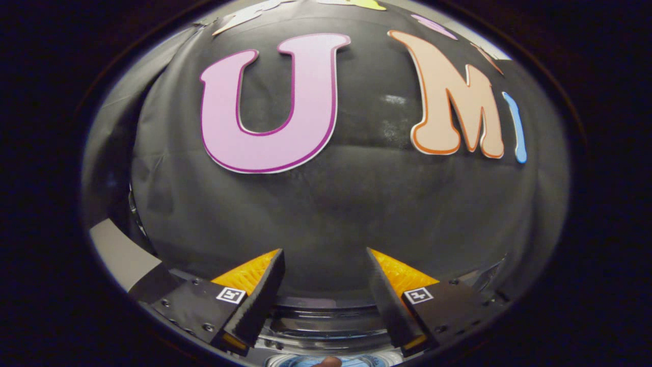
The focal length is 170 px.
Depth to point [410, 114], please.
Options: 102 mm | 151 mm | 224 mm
224 mm
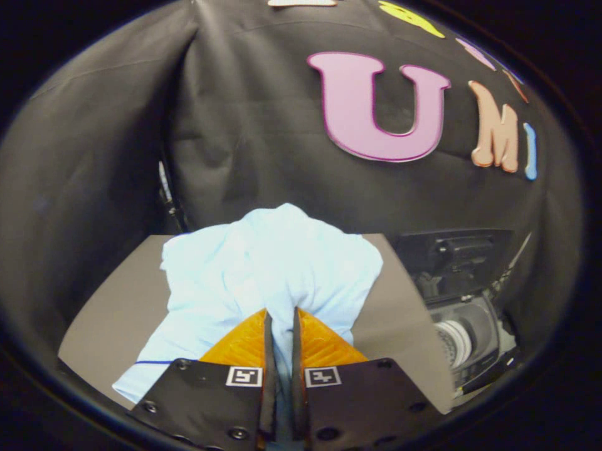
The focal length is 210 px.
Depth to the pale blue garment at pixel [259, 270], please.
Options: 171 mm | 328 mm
171 mm
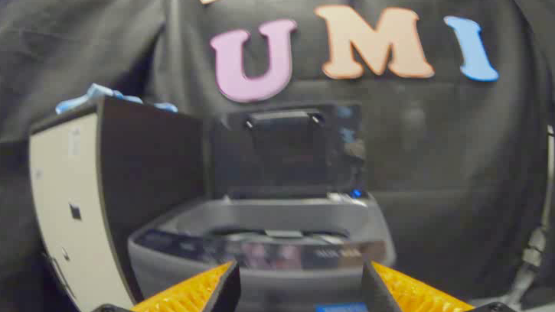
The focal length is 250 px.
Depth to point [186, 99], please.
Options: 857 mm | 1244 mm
857 mm
